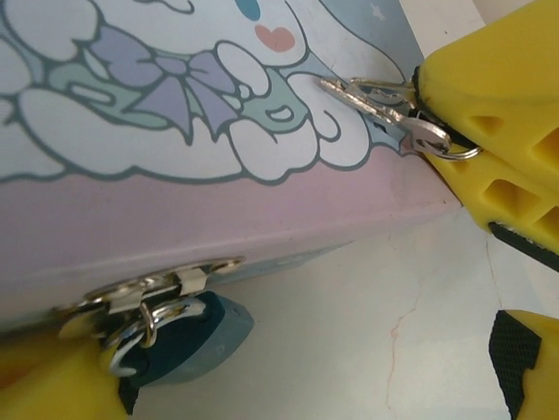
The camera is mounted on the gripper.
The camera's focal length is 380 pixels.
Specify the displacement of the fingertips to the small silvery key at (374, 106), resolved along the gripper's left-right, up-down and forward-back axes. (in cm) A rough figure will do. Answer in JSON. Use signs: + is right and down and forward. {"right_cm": 1, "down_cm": -5, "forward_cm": 1}
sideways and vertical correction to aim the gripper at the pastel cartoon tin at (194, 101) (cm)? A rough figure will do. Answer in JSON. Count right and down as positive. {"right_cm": -2, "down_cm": -6}
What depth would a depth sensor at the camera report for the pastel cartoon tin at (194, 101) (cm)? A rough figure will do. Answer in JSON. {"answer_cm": 5}
